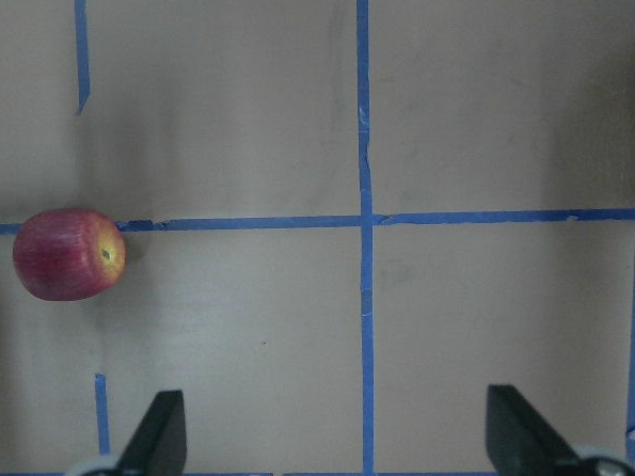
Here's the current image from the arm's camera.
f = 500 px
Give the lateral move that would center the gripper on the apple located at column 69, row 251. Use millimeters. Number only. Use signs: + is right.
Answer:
-187
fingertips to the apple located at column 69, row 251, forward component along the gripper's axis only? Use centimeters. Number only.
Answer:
22.6
